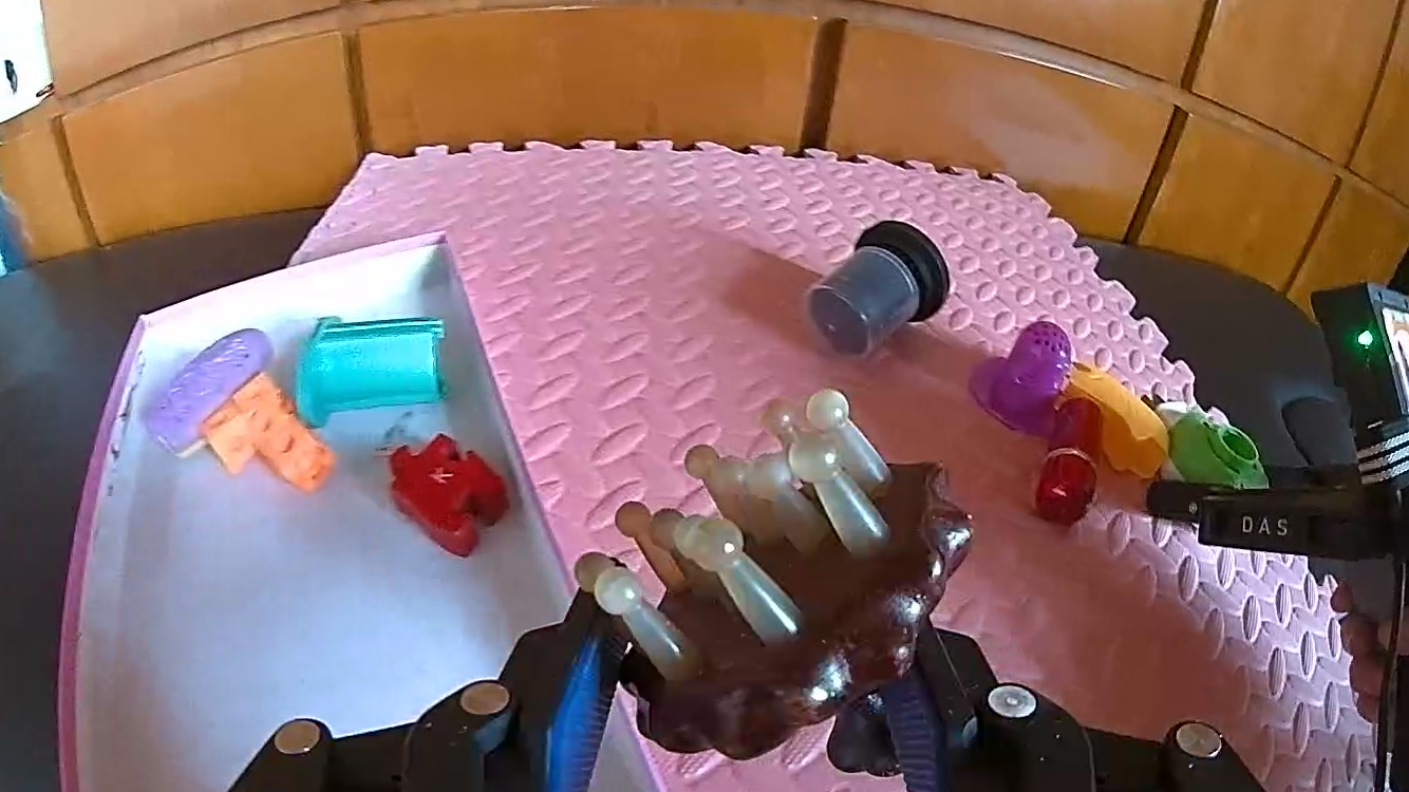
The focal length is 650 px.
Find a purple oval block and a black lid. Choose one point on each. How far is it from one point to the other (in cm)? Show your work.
Purple oval block: at (201, 388), depth: about 20.5 cm
Black lid: at (922, 259), depth: about 31.0 cm
Gap across the image: about 32.6 cm
Depth gap = 31.0 - 20.5 = 10.5 cm
Straight-line distance = sqrt(gap across the image^2 + depth gap^2) = sqrt(32.6^2 + 10.5^2) = 34.2 cm
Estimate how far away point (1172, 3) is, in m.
0.426
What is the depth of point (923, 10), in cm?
43.5
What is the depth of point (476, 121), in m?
0.451
